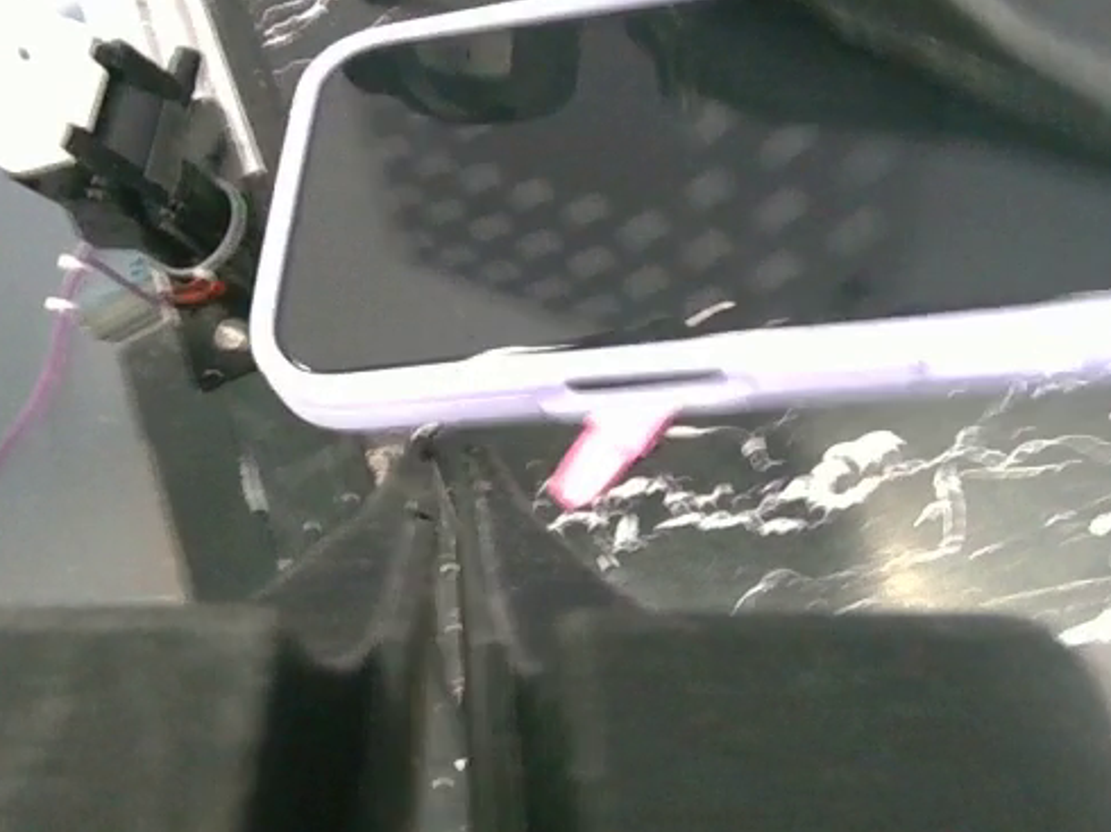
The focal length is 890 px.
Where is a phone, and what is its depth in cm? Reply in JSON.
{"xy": [629, 193], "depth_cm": 12.8}
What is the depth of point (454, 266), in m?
0.128
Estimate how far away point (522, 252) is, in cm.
12.6
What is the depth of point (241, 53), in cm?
60.2
